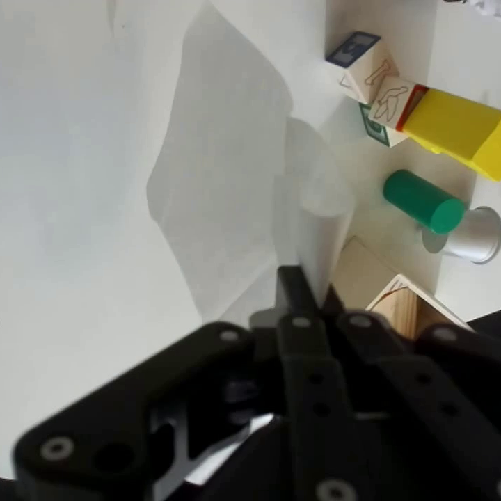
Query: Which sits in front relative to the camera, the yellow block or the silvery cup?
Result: the yellow block
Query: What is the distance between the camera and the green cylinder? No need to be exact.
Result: 38cm
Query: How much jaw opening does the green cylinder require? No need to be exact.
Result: 3cm
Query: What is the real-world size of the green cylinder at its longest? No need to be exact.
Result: 6cm
